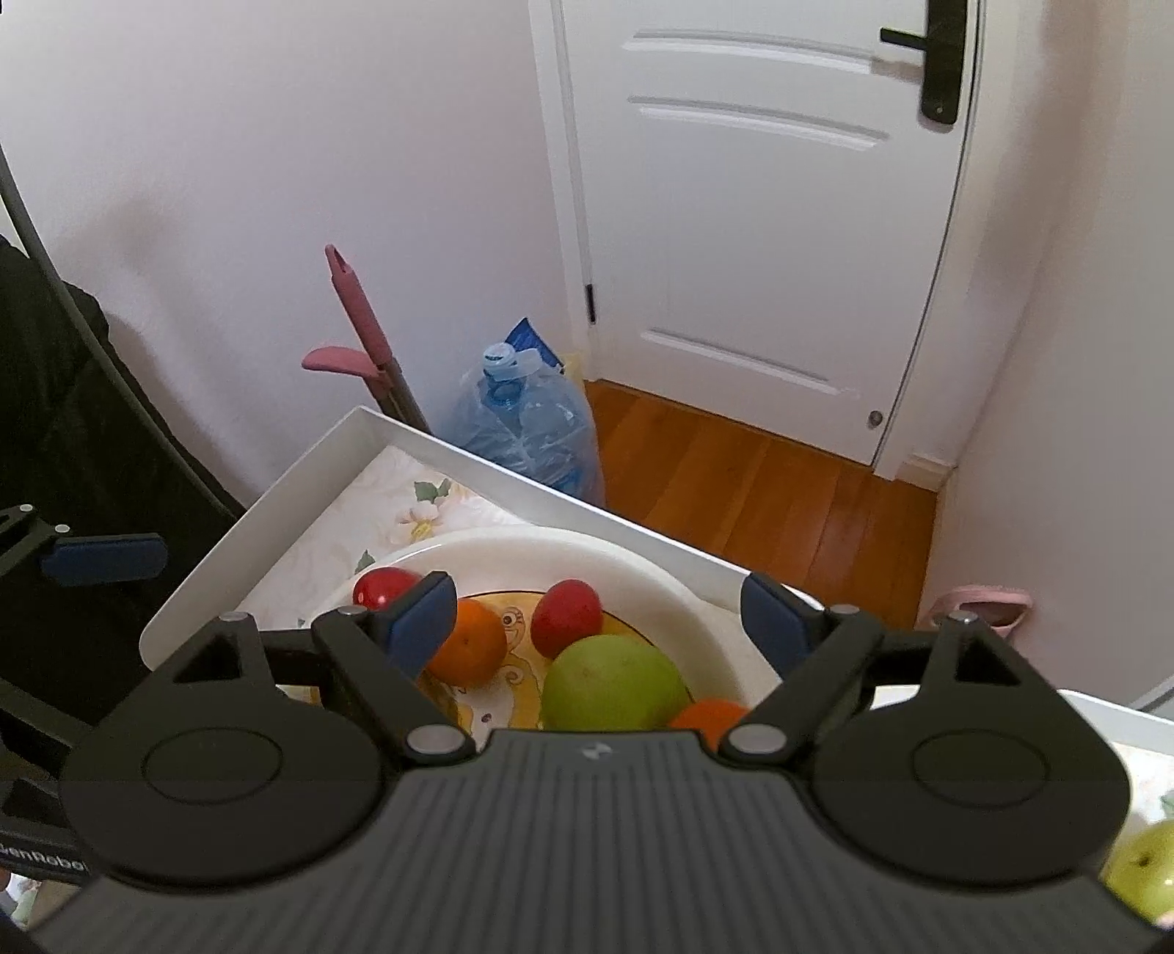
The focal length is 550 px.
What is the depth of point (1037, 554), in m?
0.494
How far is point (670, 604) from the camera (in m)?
0.208
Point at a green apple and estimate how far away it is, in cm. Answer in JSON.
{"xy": [613, 683], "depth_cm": 16.7}
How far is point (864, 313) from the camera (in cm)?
96.0
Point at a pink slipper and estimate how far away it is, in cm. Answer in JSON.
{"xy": [976, 602], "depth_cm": 47.5}
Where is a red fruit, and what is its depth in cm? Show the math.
Position in the image: (567, 617)
Edges: (530, 634), (598, 597)
Span in the image = √((598 − 530)² + (634 − 597)²) = 77 px
Real span ≈ 3.2 cm
Distance from the camera = focal length × real span / span in the image = 550 × 3.2 / 77 = 22.9 cm
